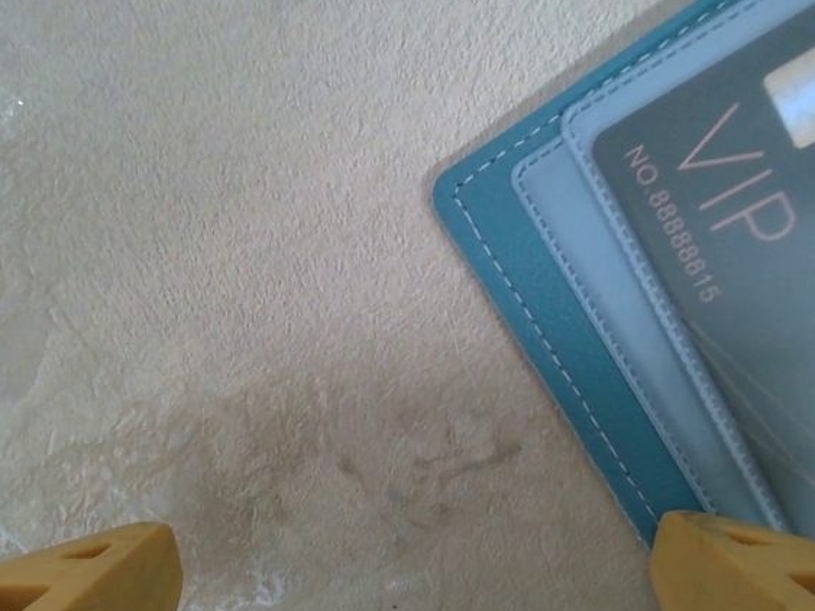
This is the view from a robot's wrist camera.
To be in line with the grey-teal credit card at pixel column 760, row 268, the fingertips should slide 5.3 cm to the right.
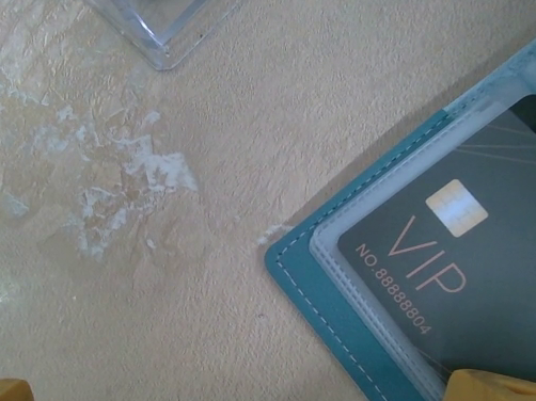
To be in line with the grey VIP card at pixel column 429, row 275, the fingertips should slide 4.6 cm to the right.
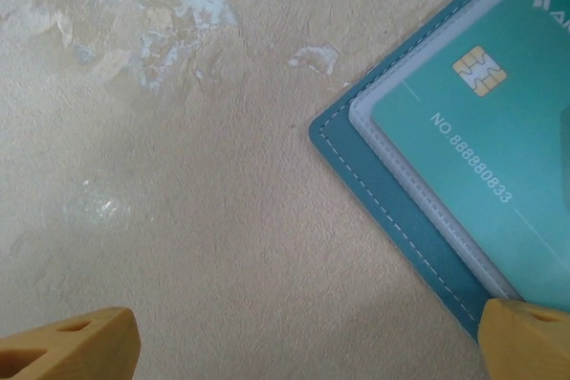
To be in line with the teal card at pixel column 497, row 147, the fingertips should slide 4.7 cm to the right.
